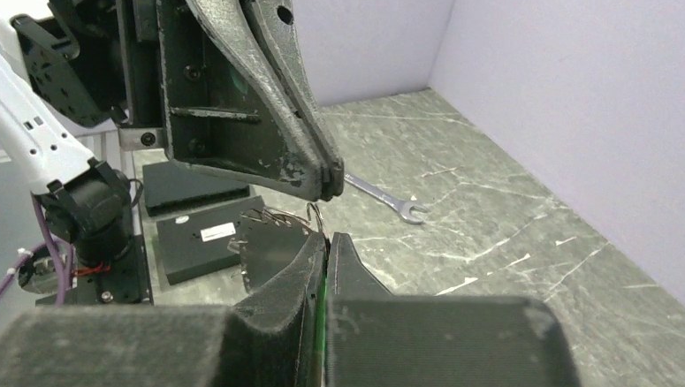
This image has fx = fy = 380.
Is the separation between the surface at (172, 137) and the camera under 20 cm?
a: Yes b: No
a
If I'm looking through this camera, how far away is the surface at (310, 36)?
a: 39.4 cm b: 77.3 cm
b
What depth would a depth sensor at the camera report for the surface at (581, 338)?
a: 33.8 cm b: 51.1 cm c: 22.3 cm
b
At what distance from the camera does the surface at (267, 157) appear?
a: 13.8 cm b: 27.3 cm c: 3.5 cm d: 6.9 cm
a
